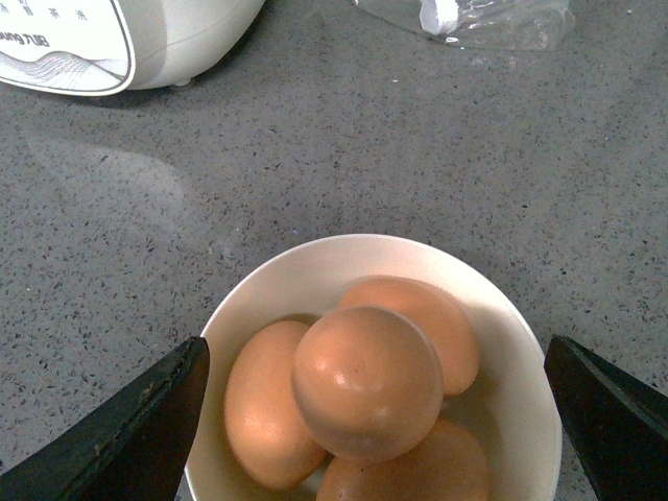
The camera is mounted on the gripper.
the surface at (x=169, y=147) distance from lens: 26.3 centimeters
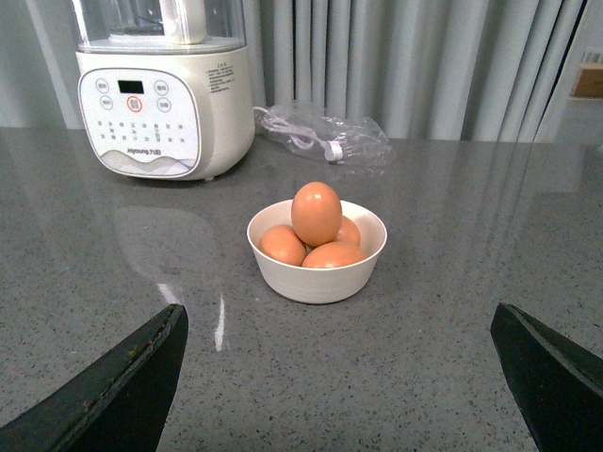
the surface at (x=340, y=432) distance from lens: 21.8 centimeters
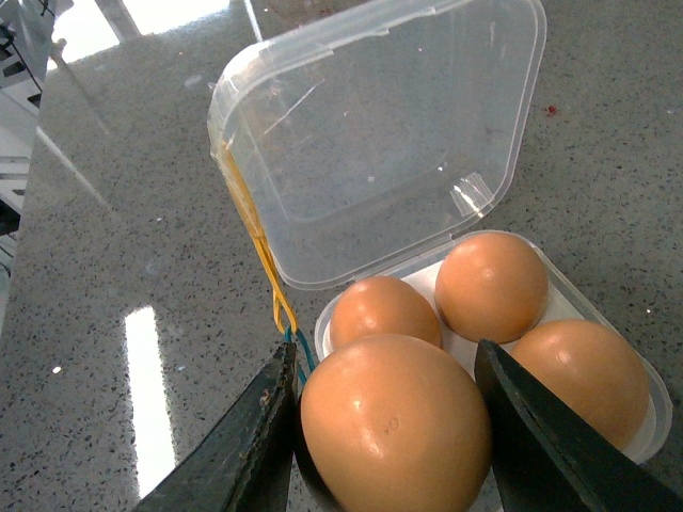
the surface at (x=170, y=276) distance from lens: 25.8 centimeters
